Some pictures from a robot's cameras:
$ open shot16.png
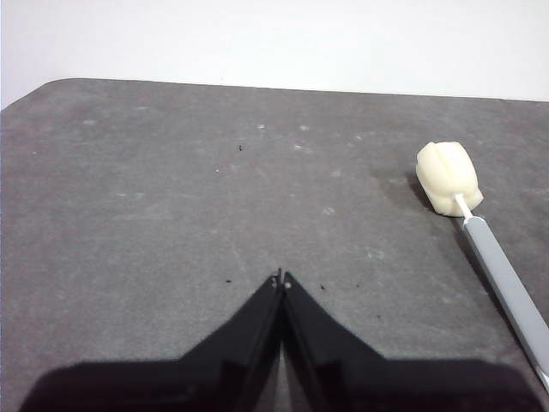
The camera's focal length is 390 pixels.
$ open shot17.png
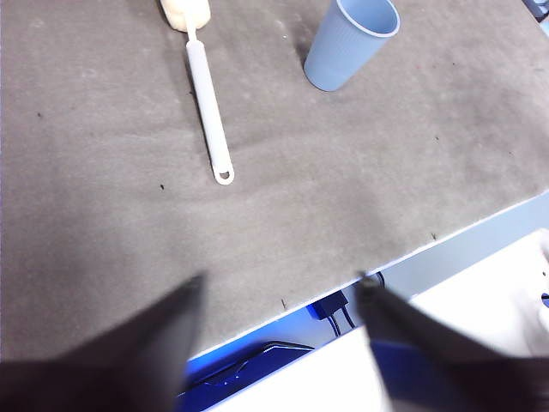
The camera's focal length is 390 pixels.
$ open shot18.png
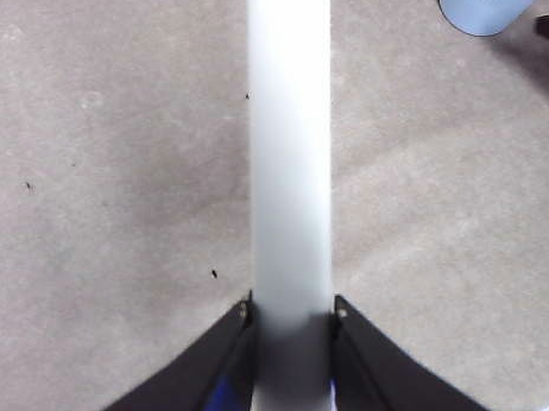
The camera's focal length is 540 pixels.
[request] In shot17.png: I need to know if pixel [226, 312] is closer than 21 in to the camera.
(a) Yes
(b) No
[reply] (a)
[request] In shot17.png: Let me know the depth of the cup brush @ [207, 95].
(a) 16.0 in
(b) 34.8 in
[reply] (a)
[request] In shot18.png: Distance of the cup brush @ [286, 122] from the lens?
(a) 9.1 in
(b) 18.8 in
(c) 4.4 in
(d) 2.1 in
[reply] (c)
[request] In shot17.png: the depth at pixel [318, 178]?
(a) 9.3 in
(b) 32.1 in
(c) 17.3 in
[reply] (c)
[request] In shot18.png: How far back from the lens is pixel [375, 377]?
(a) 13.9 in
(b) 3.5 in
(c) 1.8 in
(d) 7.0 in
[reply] (b)
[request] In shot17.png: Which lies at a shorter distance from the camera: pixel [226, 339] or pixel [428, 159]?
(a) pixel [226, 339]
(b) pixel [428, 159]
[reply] (a)
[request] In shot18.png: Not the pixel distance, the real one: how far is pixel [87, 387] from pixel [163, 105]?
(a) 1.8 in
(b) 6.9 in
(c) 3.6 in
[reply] (b)
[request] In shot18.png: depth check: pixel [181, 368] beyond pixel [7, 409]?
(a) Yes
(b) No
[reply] (b)
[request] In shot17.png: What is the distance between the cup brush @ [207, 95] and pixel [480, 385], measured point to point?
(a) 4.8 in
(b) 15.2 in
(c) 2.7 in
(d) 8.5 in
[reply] (b)
